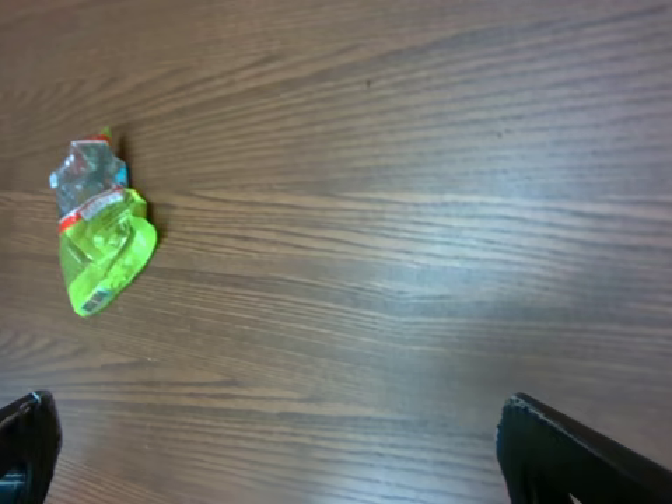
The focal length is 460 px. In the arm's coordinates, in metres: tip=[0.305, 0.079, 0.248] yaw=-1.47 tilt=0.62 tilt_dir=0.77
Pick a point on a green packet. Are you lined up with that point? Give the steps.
Green packet: at (107, 231)
Spot straight below the gripper: (422, 313)
Gap right in the image ~ -0.268 m
Gap up in the image ~ 0.063 m
Image right, in the arm's axes = (cos(yaw), sin(yaw)) = (cos(-1.47), sin(-1.47)) = (0.101, -0.995)
Image up, in the arm's axes = (-sin(yaw), cos(yaw)) = (0.995, 0.101)
Move = gap right * image right + gap up * image up = -0.268 * (0.101, -0.995) + 0.063 * (0.995, 0.101) = (0.036, 0.273) m
Target = tip + move = (0.305, 0.079) + (0.036, 0.273) = (0.341, 0.352) m
Length of the move = sqrt(0.036**2 + 0.273**2) = 0.275 m
Lined up (within 0.02 m)? 0.275 >= 0.02, so no
